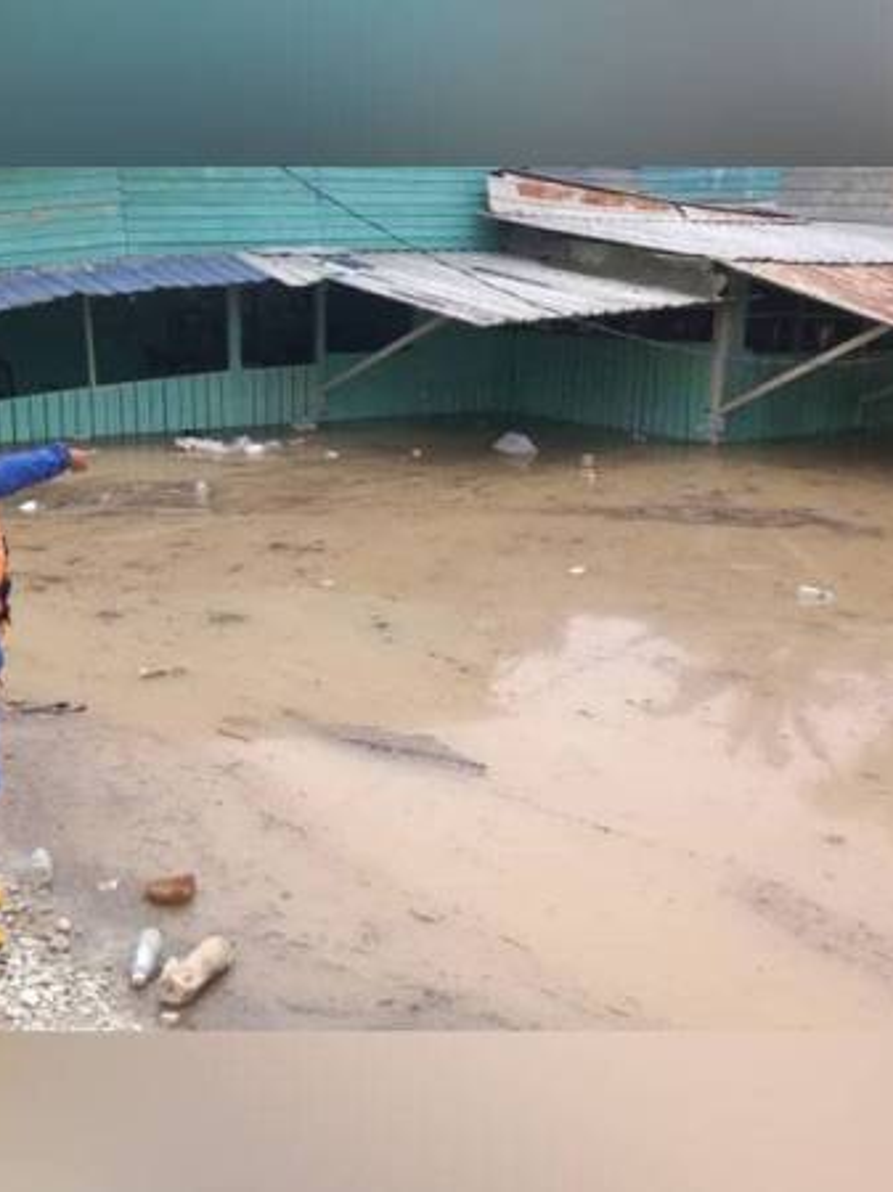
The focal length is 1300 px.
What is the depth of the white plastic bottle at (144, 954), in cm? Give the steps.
Edge pixels: (153, 927), (139, 989)
Real size ≈ 19.3 cm
Size in the image = √((153 - 139)² + (989 - 927)²) = 64 px
Distance = focal length × real size / size in the image = 1300 × 19.3 / 64 = 392.0 cm
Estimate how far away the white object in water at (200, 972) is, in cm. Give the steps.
Edge pixels: (157, 1002), (229, 940)
Real size ≈ 28.6 cm
Size in the image = √((229 - 157)² + (1002 - 940)²) = 95 px
Distance = focal length × real size / size in the image = 1300 × 28.6 / 95 = 391.4 cm
